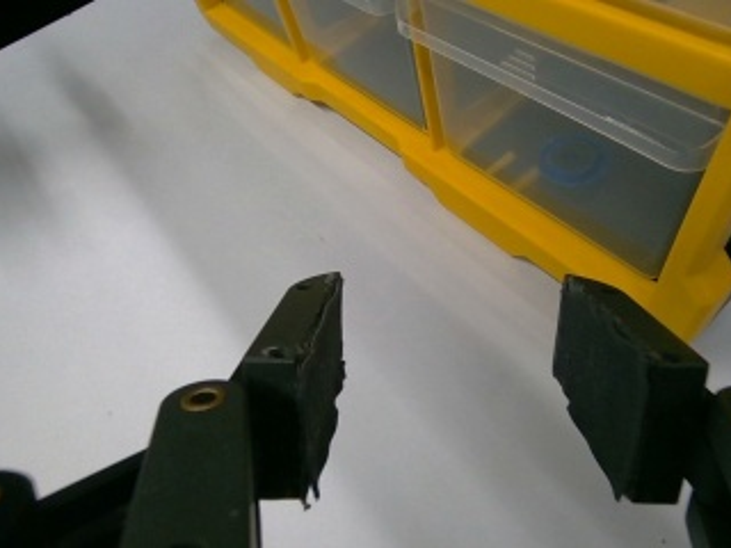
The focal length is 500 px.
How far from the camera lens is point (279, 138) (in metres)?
0.312

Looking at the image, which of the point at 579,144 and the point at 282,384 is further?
the point at 579,144

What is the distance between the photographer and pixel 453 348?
0.207 meters

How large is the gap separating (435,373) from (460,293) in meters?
0.039

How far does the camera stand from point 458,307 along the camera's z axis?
0.216 meters

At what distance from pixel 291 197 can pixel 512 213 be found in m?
0.128

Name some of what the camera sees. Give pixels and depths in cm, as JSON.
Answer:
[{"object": "case", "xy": [558, 138], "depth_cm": 16.6}]

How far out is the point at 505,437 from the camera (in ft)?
0.596

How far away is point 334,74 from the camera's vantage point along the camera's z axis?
289 mm

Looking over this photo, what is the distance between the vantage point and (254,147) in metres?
0.313

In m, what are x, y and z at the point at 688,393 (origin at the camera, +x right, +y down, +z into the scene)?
(0.045, 0.017, 0.066)

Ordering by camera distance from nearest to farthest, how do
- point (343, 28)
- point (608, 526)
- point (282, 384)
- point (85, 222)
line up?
point (282, 384) → point (608, 526) → point (343, 28) → point (85, 222)

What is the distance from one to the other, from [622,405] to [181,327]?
0.220 m

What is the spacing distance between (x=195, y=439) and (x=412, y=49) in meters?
0.180

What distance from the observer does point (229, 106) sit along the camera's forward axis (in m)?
0.346

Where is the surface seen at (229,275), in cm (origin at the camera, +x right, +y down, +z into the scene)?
(-6.9, 0.1, 26.1)

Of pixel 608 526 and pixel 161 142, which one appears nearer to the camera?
pixel 608 526

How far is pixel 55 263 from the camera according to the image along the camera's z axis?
0.303 meters
